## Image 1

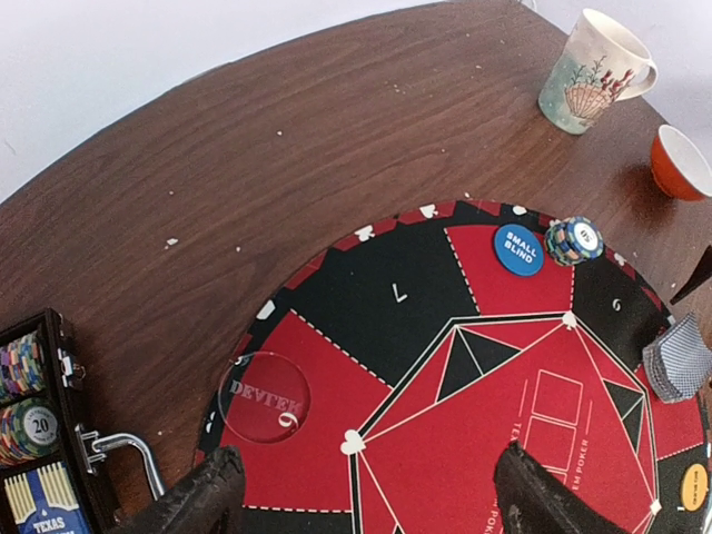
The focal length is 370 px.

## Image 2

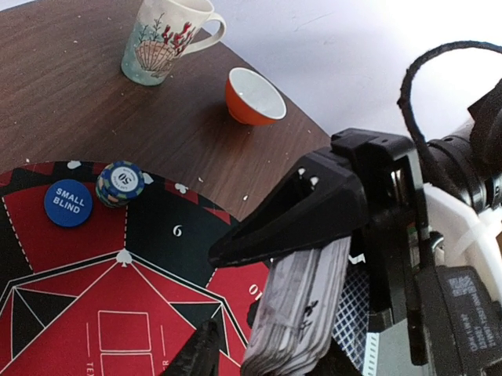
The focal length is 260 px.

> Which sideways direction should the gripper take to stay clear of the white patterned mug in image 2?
Right.
